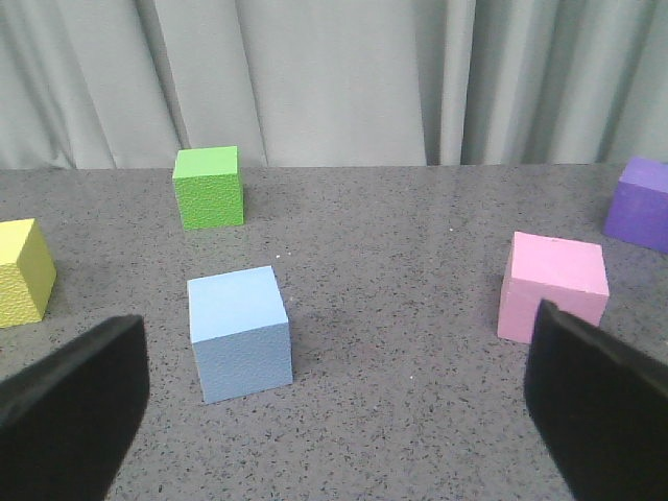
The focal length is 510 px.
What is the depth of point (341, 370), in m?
0.367
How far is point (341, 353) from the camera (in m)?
0.380
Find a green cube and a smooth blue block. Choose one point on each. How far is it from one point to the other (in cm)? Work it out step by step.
Green cube: pixel (207, 176), depth ≈ 48.9 cm
Smooth blue block: pixel (240, 331), depth ≈ 31.8 cm
Difference across the image ≈ 12.9 cm
Depth difference = 48.9 - 31.8 = 17.1 cm
Total distance = √(difference across the image² + depth difference²) = √(12.9² + 17.1²) = 21.4 cm
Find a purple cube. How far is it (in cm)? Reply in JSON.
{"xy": [639, 209], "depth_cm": 46.9}
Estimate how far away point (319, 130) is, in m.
0.614
